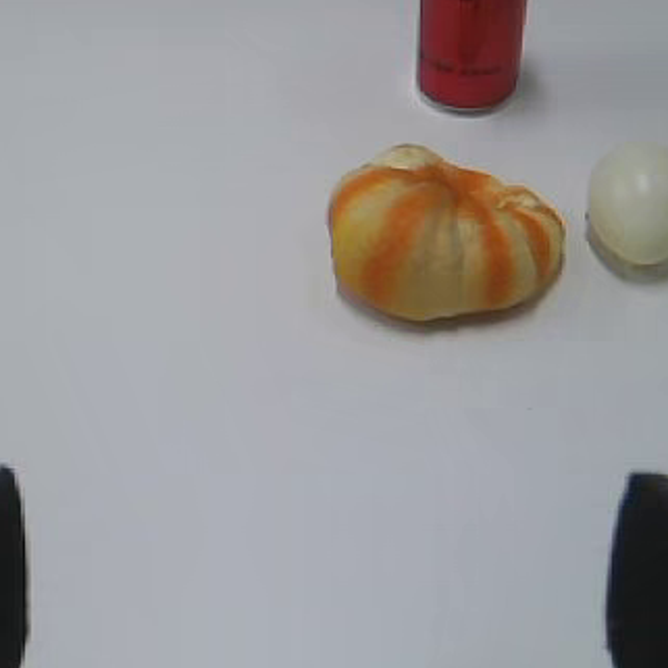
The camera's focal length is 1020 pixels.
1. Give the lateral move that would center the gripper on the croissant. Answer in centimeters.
right: 5.2 centimetres
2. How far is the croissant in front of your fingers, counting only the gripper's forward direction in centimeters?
28.5 centimetres
